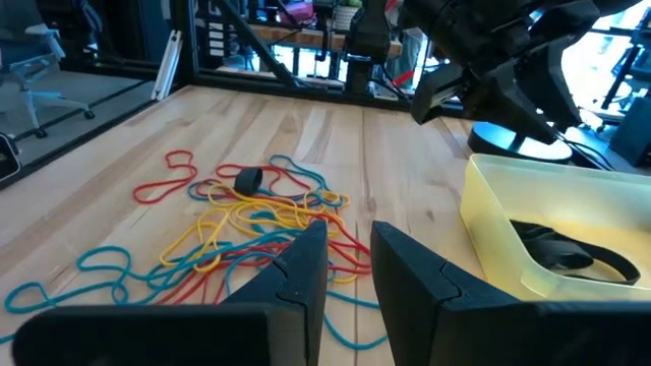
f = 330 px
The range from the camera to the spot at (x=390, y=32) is 24.2 inches.
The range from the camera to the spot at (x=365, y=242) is 12.7 inches.
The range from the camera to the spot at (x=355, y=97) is 27.1 inches.
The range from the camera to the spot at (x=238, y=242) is 12.0 inches.
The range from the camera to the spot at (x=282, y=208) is 13.9 inches.
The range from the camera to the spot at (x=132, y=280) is 10.1 inches.
